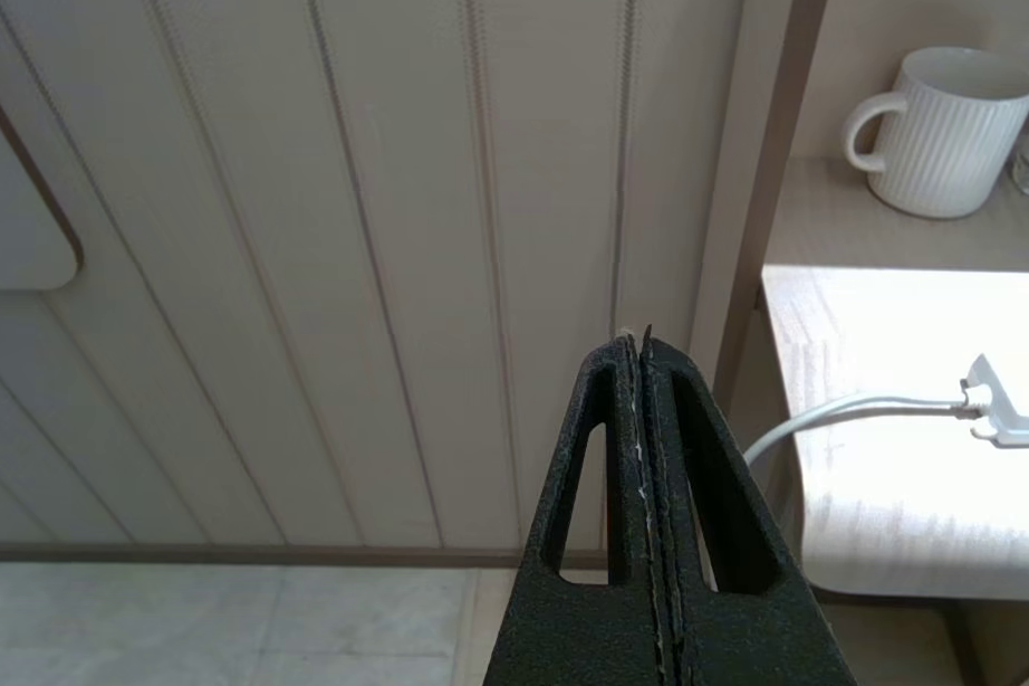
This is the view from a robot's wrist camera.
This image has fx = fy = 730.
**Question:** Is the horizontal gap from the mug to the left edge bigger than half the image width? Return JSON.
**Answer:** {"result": "yes"}

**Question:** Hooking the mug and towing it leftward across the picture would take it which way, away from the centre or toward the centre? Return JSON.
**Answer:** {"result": "toward the centre"}

